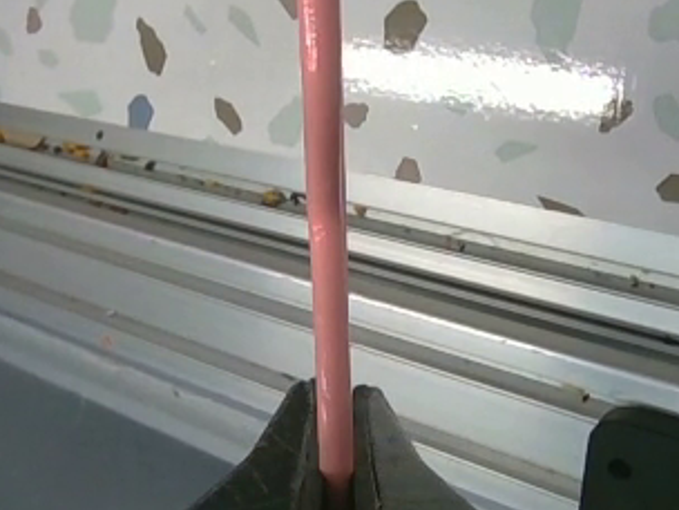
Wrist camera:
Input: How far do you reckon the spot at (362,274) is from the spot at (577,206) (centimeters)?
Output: Around 8.3cm, point to point.
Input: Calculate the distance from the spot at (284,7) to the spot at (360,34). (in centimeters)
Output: I'd say 2.8cm.
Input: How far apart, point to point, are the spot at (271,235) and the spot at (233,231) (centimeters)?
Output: Somewhere around 1.9cm.
